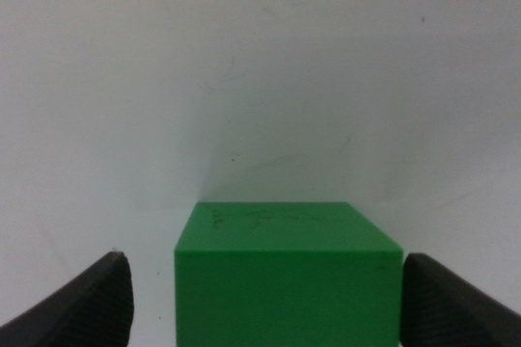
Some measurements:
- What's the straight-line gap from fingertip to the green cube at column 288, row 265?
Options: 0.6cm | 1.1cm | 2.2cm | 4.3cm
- 2.2cm
